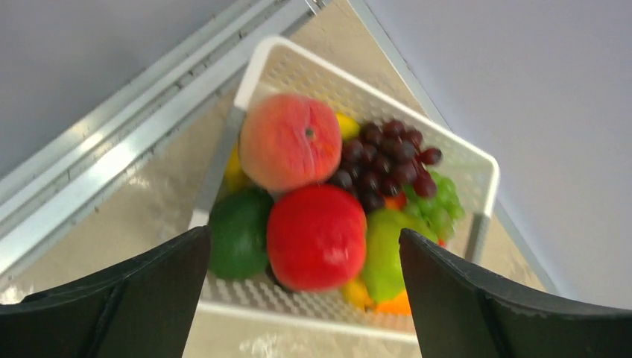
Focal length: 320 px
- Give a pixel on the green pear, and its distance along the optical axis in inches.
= (384, 250), 10.0 in
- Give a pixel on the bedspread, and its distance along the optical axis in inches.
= bedspread not found
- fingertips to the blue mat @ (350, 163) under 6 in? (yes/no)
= not in frame
